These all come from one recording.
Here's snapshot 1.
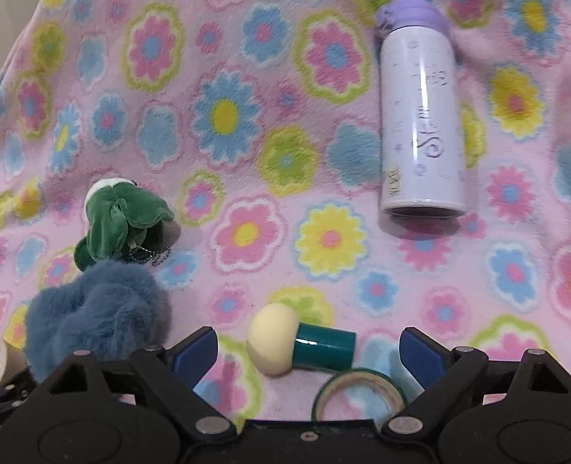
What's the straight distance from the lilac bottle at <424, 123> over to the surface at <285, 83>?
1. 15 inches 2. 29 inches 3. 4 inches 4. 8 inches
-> 3.
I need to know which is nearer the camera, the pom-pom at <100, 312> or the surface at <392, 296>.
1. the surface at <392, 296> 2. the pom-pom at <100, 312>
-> 2.
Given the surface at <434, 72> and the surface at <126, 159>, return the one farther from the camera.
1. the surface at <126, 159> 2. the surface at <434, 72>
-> 1.
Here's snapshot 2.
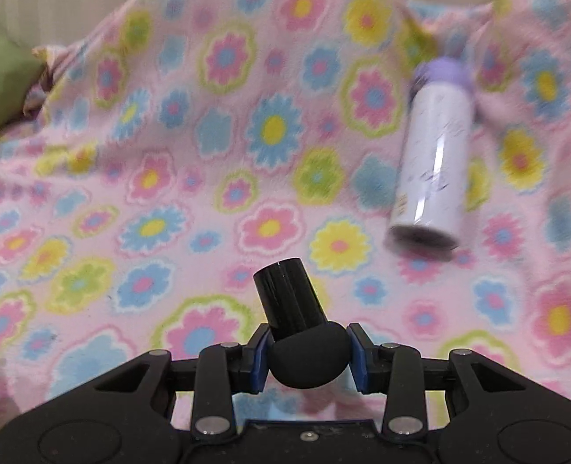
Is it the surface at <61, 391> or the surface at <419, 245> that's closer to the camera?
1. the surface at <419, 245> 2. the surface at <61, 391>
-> 2.
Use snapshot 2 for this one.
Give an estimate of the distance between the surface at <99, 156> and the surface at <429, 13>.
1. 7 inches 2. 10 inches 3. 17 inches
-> 3.
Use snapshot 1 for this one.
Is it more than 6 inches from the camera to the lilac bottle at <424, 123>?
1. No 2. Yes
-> 2.
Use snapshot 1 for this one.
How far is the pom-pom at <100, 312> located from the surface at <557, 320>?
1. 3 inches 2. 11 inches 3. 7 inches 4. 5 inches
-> 2.
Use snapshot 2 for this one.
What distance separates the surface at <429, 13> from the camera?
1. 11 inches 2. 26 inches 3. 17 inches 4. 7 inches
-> 1.
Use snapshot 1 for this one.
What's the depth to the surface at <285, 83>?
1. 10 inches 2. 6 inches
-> 1.
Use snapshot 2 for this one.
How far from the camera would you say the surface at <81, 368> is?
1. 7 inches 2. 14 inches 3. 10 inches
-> 1.
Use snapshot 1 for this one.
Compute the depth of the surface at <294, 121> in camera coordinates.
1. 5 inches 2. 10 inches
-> 2.
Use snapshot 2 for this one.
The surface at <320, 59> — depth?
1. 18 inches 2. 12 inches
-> 2.
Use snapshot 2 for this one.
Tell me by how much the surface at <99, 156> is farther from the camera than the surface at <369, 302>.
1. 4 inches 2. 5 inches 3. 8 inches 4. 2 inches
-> 2.
